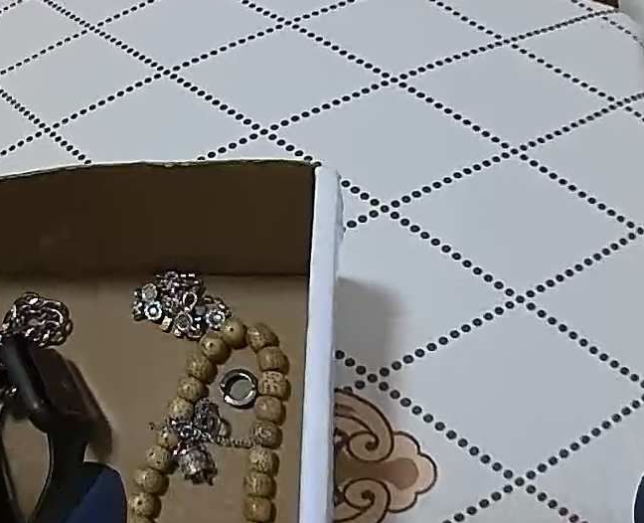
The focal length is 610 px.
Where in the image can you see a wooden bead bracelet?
(211, 464)

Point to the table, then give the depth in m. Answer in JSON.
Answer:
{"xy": [484, 176], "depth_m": 0.241}

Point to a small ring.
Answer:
(241, 387)

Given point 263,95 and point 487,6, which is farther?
point 487,6

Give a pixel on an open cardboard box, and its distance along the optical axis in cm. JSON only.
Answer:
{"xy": [322, 375], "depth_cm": 13.8}

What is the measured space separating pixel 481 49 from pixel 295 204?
5.83 inches

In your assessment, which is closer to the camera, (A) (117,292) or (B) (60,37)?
(A) (117,292)

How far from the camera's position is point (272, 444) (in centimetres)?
19.6

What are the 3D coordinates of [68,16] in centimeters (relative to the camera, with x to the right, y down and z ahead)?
(-14.1, -13.5, 29.8)

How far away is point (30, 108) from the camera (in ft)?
0.89

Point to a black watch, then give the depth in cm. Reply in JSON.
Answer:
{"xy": [42, 405], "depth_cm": 17.4}

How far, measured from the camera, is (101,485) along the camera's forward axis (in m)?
0.10

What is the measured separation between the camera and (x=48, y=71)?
0.922 feet

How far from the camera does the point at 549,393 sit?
203mm

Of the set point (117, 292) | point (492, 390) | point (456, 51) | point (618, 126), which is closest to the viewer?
point (492, 390)

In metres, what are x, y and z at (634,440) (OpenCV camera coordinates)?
(0.111, 0.064, 0.193)

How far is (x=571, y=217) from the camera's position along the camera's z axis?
0.23 m

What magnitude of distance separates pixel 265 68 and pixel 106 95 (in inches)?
3.00

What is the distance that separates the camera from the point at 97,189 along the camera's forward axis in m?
0.18

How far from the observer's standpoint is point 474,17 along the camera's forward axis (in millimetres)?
281

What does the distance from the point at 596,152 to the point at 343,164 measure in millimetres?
110

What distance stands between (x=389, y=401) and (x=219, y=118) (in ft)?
0.46
